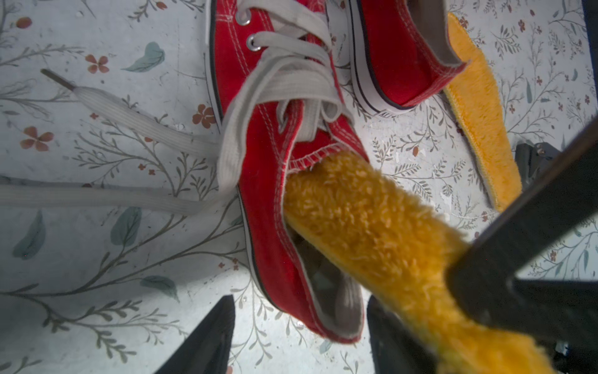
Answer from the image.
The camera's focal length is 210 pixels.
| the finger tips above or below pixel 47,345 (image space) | above |
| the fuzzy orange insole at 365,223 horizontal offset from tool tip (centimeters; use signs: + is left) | -2.5 |
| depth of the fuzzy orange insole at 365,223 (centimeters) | 7.9 |
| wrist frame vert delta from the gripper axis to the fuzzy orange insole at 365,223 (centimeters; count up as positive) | 4.1 |
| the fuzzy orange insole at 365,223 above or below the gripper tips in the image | above |
